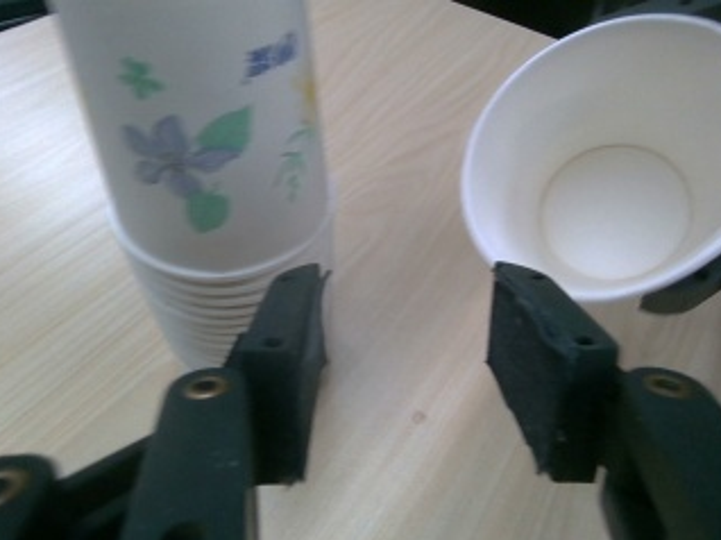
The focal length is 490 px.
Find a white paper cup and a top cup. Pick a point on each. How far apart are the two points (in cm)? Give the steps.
White paper cup: pixel (626, 162), depth ≈ 14.1 cm
Top cup: pixel (196, 71), depth ≈ 10.1 cm
Offset in the image plane ≈ 11.1 cm
Depth offset = 14.1 - 10.1 = 4.0 cm
Total distance = √(offset in the image plane² + depth offset²) = √(11.1² + 4.0²) = 11.8 cm
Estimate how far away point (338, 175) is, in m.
0.323
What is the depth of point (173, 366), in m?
0.233
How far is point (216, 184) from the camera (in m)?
0.121
